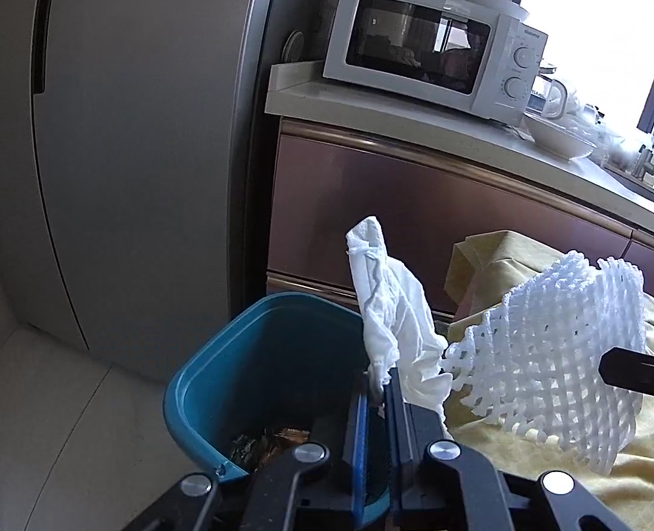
The spot at [589, 84] has a depth from the camera of 93.3 cm.
When the teal trash bin seen at [226, 367] and the spot at [142, 254] are compared by camera distance, the farther is the spot at [142, 254].
From the lens, the spot at [349, 323] is about 34.6 cm away.
Measured point to point, the teal trash bin seen at [226, 367] and the spot at [173, 228] are 39.6 cm apart.
The distance of the spot at [588, 252] from the spot at [589, 84] is about 81.4 cm.
The camera is separated from the spot at [397, 123] by 55.2 cm.
The image puts the spot at [173, 228] at a depth of 62.8 cm.
